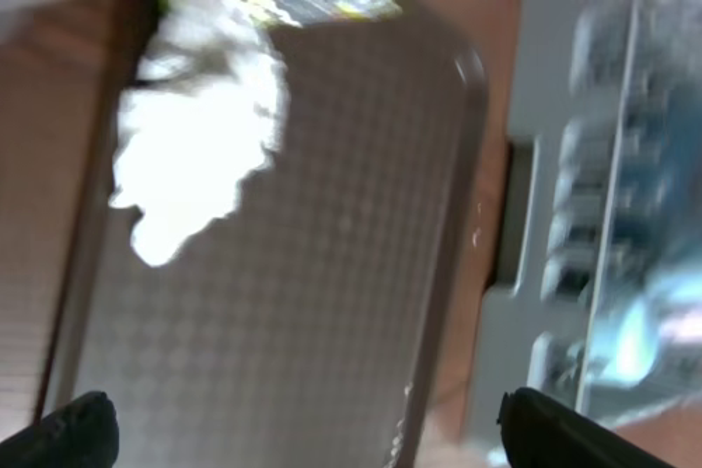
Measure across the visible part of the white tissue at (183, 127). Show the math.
True size ≈ 9.1 cm
Opposite edges: (124, 95), (261, 169)
Apparent size = sqrt((261 - 124)^2 + (169 - 95)^2) = 156 px
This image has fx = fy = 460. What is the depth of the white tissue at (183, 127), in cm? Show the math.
Depth = focal length * true size / apparent size = 460 * 9.1 / 156 = 26.8 cm
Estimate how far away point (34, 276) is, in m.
0.23
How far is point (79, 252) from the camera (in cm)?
24.1
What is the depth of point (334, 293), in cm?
34.0
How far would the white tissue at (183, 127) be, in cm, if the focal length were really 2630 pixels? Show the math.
Depth = focal length * true size / apparent size = 2630 * 9.1 / 156 = 153.4 cm
